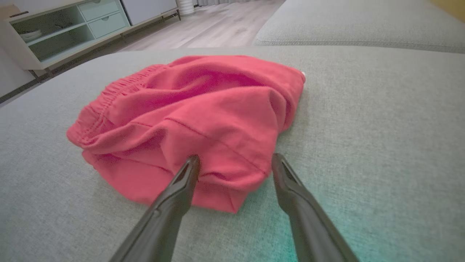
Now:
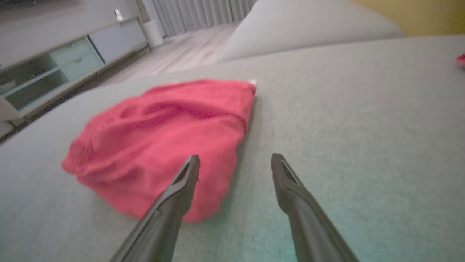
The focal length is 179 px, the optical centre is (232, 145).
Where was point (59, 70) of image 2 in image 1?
[85, 26]
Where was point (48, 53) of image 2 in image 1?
[75, 5]
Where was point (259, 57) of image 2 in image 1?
[315, 48]
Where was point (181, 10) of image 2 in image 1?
out of view
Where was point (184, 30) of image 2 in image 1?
[217, 1]
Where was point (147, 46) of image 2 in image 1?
[177, 13]
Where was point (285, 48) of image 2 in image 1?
[338, 41]
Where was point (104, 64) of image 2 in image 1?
[131, 26]
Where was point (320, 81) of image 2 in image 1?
[408, 100]
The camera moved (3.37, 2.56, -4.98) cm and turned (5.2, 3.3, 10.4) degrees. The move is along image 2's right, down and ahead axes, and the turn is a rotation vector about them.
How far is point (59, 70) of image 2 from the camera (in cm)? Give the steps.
Match in image 1: (85, 26)
Lens distortion: too large to triangulate
Estimated depth ≈ 162.0 cm
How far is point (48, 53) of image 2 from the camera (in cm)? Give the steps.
Match in image 1: (75, 5)
Lens distortion: too large to triangulate
Estimated depth ≈ 150.7 cm
